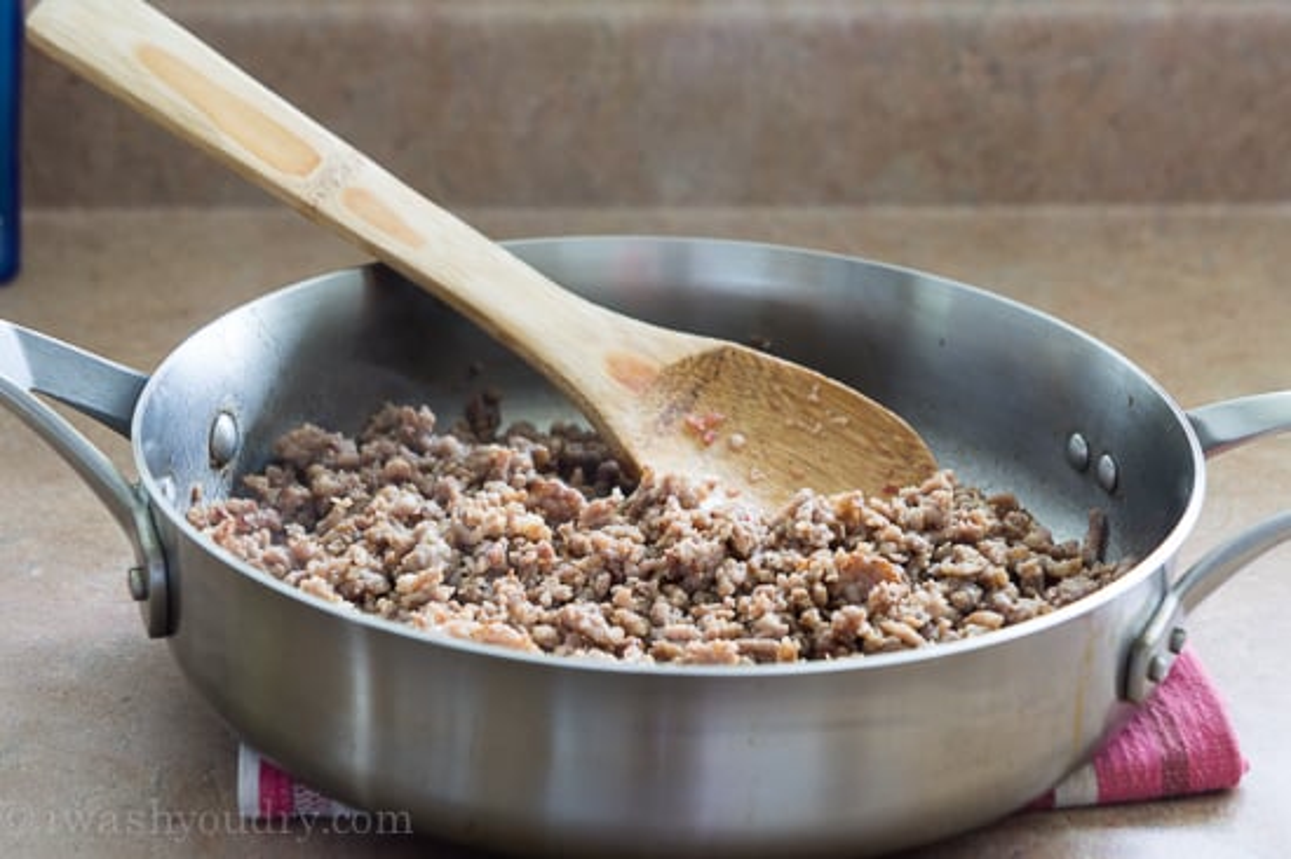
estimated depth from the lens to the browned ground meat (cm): 74
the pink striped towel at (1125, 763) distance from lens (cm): 68
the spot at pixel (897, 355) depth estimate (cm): 85
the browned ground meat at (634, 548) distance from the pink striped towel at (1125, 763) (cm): 14
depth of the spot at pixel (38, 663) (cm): 73
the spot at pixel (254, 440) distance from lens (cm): 79
